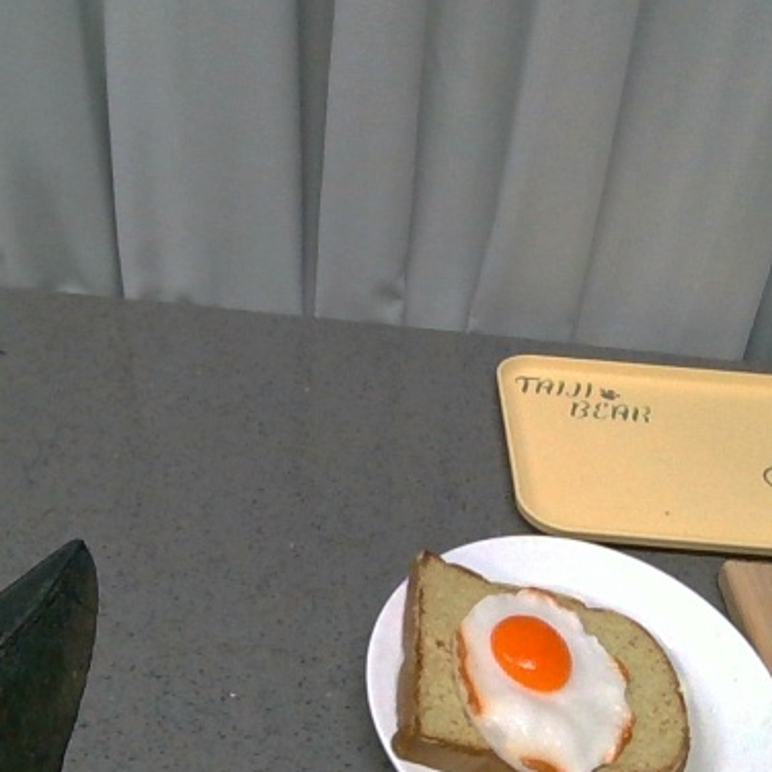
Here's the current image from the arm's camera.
the fried egg how wide
(A) 8.5 cm
(B) 4.4 cm
Answer: (A) 8.5 cm
In this picture, how far from the camera is the fried egg?
(A) 20.0 cm
(B) 36.3 cm
Answer: (B) 36.3 cm
